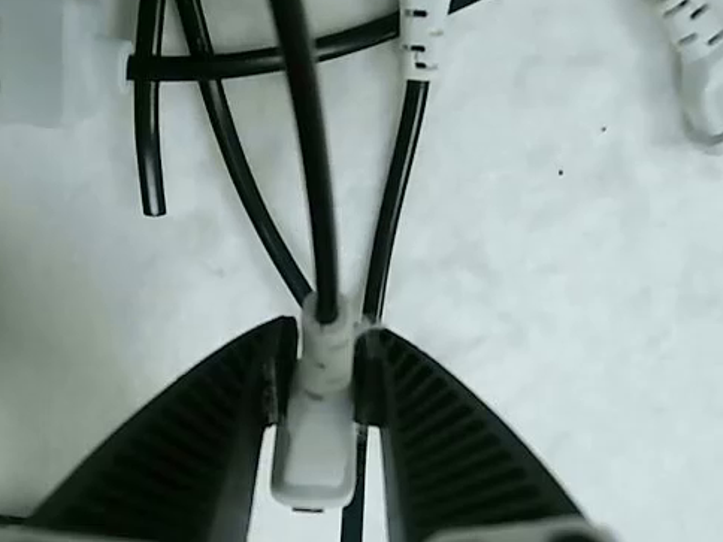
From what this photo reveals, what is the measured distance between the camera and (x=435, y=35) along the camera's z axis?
0.153 m

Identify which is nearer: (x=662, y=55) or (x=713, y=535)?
(x=662, y=55)

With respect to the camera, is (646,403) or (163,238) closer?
(163,238)

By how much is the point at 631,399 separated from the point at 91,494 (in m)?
0.158

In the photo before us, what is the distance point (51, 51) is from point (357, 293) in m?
0.092

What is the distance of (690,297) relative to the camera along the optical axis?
0.618ft

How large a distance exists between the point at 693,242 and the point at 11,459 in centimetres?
19.5

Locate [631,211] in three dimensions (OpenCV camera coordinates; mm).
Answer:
(69, -15, 177)

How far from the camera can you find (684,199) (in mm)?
177

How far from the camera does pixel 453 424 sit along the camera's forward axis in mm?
105

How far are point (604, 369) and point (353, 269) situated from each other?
78 millimetres

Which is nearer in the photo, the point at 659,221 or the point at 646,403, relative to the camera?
the point at 659,221

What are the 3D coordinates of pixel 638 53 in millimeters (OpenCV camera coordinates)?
(66, -52, 162)

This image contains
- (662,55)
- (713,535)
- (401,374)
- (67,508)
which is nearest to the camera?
(67,508)

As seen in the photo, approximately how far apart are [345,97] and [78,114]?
0.062 m

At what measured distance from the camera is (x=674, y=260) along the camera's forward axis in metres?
0.184

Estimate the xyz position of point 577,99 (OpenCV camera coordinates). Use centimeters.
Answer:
(5.2, -4.2, 16.5)

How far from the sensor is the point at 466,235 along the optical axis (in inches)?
6.94

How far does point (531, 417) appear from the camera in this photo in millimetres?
199

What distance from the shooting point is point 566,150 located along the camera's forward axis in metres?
0.170

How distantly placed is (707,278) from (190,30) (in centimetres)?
14.7

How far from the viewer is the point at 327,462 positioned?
12.4 centimetres

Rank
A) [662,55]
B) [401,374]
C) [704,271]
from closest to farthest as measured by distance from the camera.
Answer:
[401,374] → [662,55] → [704,271]
